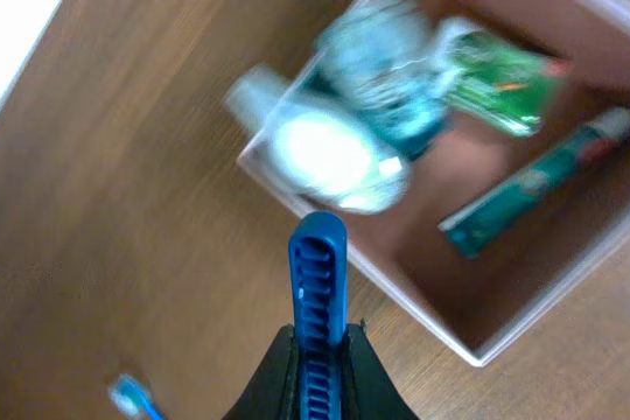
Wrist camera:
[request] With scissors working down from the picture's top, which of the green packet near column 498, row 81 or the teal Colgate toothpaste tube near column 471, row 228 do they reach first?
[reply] the green packet
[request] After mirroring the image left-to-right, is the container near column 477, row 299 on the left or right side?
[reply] left
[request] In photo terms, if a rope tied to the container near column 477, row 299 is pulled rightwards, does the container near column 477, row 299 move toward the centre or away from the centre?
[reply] away from the centre
